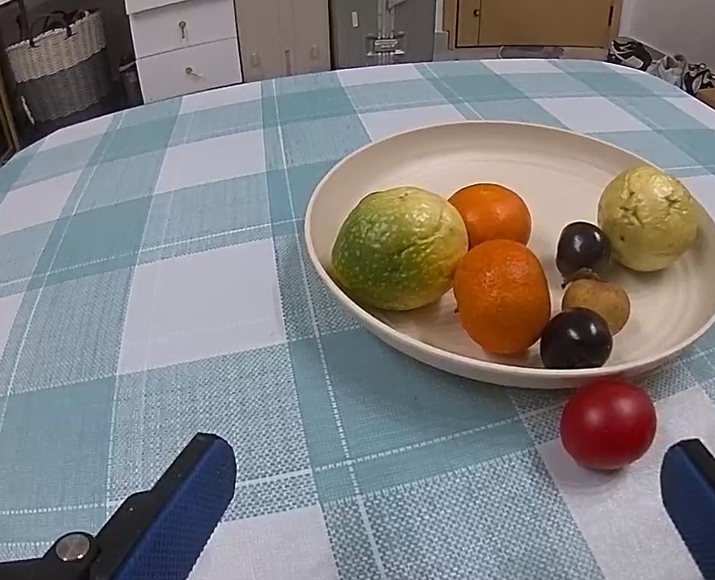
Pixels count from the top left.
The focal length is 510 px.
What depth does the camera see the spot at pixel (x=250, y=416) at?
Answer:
~18.1cm
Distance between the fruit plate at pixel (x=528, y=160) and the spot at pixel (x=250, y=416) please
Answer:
~21.9cm
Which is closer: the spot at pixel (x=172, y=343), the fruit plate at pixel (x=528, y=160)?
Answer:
the spot at pixel (x=172, y=343)
